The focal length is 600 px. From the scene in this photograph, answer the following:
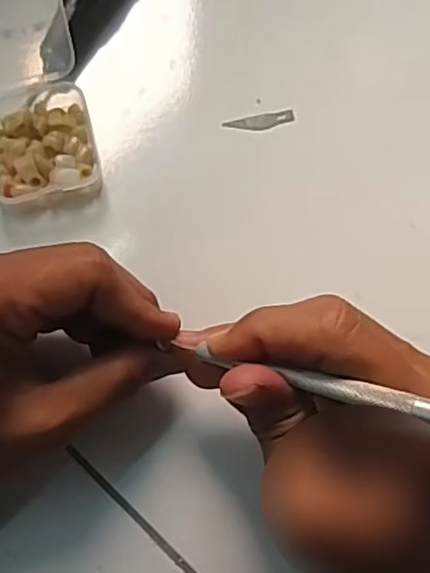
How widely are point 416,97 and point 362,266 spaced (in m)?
0.187

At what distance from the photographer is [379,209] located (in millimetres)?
717

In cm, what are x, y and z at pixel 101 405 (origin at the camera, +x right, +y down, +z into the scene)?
(-4.8, 5.1, 24.3)

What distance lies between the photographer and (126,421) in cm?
28.8

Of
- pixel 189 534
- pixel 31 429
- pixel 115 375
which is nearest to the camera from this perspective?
pixel 31 429

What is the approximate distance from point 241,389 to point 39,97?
0.209 m

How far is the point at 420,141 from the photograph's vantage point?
65.8cm

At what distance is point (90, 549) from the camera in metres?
0.267

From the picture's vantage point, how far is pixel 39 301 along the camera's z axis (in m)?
0.220

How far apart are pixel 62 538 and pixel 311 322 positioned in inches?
6.49

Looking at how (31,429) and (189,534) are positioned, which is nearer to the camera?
(31,429)

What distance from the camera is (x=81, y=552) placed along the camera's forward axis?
10.47 inches

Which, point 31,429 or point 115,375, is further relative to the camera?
point 115,375

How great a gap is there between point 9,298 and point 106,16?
0.650 feet

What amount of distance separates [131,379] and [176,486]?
0.067 meters

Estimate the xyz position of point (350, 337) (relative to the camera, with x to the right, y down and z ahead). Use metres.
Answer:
(0.043, 0.019, 0.200)

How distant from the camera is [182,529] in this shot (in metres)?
0.275

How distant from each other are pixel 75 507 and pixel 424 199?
52.8 cm

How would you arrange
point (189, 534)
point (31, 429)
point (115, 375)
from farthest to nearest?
point (189, 534), point (115, 375), point (31, 429)

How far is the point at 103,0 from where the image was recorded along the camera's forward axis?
34.5 cm

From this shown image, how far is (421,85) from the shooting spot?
2.086ft

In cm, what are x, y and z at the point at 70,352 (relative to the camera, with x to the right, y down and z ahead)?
(-7.2, 3.4, 29.1)
